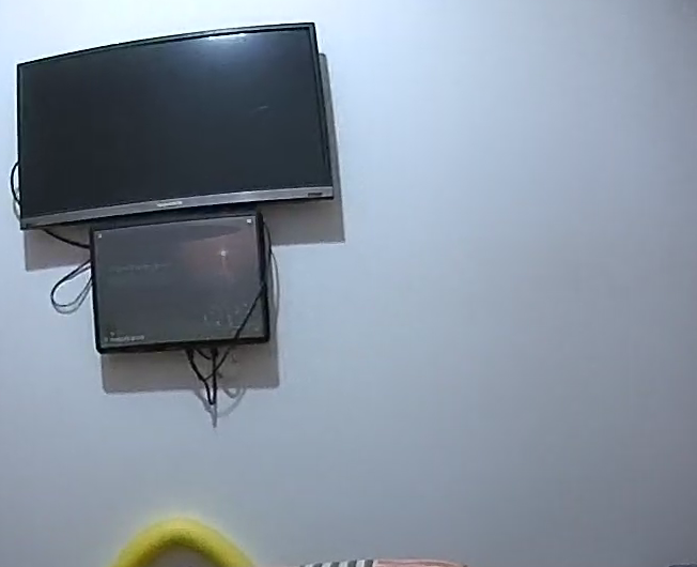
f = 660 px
> Determine the distance from the spot at (186, 367) to the spot at (159, 71).
A. 2.07 metres
B. 0.71 metres
C. 1.01 metres
D. 1.45 metres
B.
> Is the spot at (186, 367) less than 0.7 metres away from where the picture was taken?
A. Yes
B. No
B.
> the depth at the spot at (159, 71)?
A. 1.47 metres
B. 0.98 metres
C. 2.20 metres
A.
